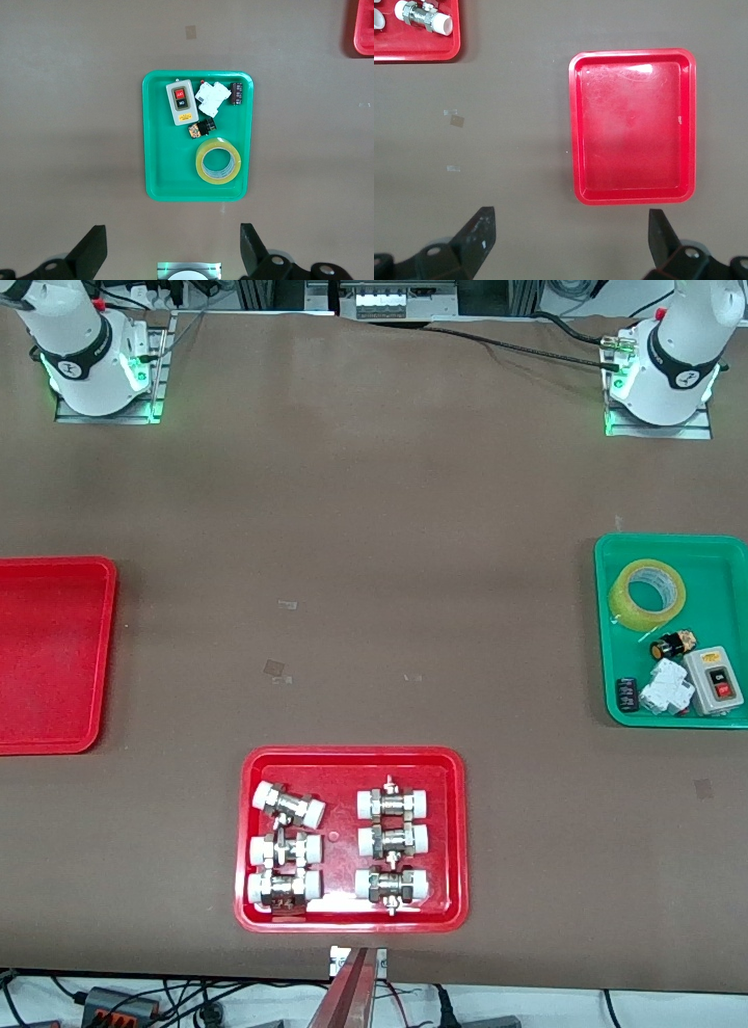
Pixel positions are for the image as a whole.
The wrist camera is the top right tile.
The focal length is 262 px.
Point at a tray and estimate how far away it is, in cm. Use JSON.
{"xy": [632, 125], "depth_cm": 58.4}
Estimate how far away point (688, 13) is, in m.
0.556
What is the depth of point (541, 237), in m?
0.619
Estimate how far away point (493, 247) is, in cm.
62.4
